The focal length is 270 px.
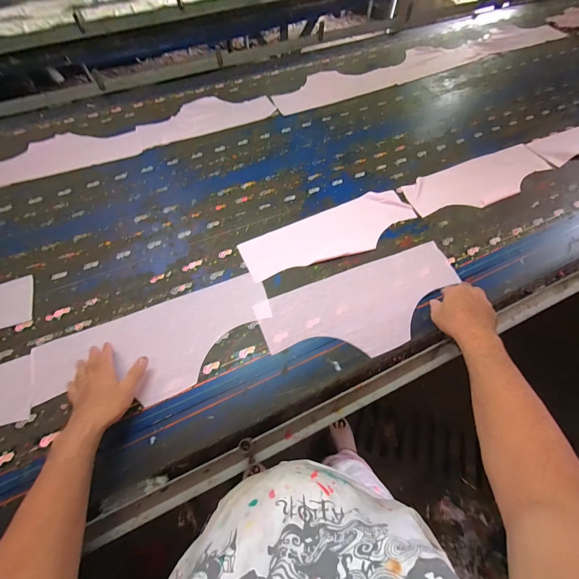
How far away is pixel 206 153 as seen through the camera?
842mm

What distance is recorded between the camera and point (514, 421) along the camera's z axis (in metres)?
0.359

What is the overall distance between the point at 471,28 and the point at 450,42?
0.621 ft

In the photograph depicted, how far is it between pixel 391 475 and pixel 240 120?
1561 millimetres

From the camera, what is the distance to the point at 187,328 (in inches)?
23.01

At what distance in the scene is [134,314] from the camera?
602 millimetres

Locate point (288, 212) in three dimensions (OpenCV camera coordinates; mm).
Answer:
(-2, -207, 739)

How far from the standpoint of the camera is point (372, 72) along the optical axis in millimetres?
1053

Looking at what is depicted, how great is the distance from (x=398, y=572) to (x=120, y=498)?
462mm

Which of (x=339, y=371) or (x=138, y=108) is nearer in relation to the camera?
(x=339, y=371)

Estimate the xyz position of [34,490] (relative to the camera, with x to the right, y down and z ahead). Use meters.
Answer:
(-0.328, 0.259, 0.351)

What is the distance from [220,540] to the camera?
322 millimetres

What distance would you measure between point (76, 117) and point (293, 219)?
834mm

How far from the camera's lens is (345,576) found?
0.223m

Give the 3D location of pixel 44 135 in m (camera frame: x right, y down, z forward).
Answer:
(-0.763, -0.479, 0.851)

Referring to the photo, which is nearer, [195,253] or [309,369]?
[309,369]

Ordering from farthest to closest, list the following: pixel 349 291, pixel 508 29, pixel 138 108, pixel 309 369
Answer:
1. pixel 508 29
2. pixel 138 108
3. pixel 349 291
4. pixel 309 369

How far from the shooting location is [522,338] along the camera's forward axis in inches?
74.15

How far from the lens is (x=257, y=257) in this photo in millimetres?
669

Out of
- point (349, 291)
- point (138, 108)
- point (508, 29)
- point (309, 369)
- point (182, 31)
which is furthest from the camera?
point (182, 31)

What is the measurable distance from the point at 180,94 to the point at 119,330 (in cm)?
88.7

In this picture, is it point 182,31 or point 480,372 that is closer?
point 480,372

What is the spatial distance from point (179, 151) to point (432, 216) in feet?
2.521
